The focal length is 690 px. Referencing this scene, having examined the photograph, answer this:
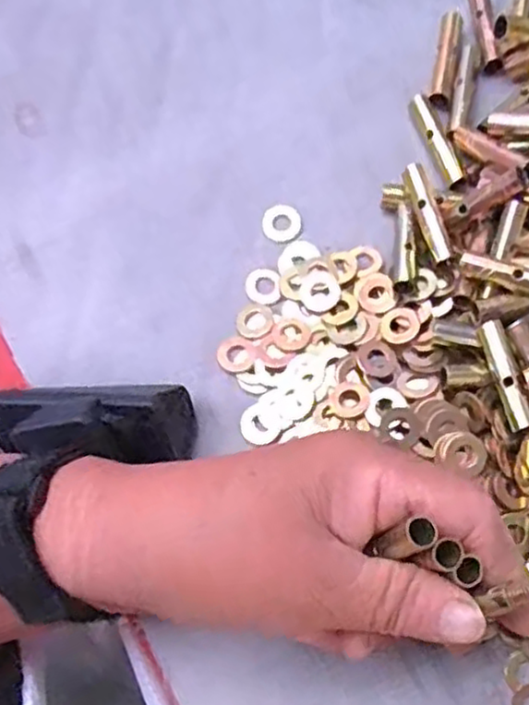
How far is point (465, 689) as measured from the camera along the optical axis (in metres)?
0.234

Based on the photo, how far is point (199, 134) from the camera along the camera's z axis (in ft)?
1.142

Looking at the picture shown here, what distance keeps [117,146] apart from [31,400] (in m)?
0.128

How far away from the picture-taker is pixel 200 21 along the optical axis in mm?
370

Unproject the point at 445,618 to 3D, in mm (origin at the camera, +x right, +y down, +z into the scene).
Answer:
(55, 80, 193)

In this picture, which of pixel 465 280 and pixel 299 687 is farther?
pixel 465 280

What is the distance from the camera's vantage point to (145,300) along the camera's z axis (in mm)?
314

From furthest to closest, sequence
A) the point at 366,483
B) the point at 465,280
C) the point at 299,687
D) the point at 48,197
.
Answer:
the point at 48,197, the point at 465,280, the point at 299,687, the point at 366,483

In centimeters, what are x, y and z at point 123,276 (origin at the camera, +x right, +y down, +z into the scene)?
(-5.7, -2.8, 31.9)

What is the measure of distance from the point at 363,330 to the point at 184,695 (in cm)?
16.1

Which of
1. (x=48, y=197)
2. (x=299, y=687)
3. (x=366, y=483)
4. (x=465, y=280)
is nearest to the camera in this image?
(x=366, y=483)

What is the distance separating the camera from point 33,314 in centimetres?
31.2

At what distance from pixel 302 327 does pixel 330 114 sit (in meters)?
0.105

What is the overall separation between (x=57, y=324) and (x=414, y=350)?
14.7cm

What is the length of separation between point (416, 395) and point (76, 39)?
0.221m

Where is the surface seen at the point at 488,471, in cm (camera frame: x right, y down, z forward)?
(8.7, 4.6, 25.6)

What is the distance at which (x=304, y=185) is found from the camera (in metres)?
0.333

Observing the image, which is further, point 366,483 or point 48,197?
point 48,197

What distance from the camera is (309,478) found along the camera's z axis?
0.198m

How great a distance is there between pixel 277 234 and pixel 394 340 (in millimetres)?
75

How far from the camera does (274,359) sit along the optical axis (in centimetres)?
29.6

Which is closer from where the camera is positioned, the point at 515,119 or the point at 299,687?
the point at 299,687

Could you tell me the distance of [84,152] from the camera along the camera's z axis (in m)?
0.342
